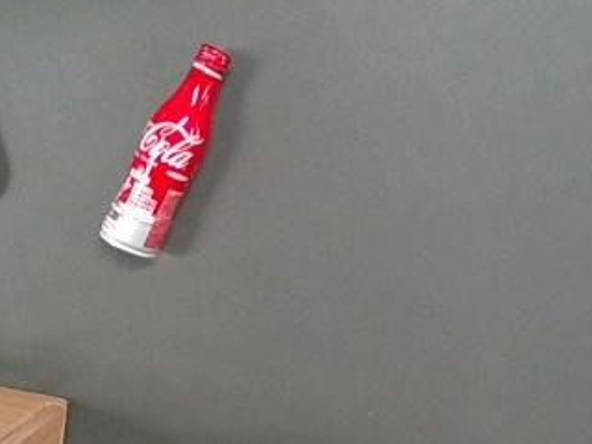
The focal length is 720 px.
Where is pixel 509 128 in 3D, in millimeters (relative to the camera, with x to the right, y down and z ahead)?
(187, -81, 623)

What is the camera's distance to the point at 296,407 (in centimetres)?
64.5

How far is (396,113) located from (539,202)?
0.487ft

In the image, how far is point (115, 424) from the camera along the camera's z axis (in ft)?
2.148

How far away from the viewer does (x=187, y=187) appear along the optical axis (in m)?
0.638

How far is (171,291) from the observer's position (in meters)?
0.647

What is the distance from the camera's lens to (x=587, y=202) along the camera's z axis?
0.621 metres

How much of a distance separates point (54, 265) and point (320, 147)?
0.262 meters

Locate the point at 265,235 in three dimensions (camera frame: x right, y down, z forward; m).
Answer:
(-0.027, 0.013, 0.641)

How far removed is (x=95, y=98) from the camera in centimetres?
64.2

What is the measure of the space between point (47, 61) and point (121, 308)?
0.738ft

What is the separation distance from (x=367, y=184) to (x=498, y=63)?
0.154 meters

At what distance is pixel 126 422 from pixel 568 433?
409 mm

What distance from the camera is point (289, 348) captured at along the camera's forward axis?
64.4cm

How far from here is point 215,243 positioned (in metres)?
0.644

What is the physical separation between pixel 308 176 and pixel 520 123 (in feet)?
0.630

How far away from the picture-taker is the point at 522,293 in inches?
24.77

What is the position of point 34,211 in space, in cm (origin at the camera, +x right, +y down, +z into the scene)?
(-23.3, -0.8, 65.0)
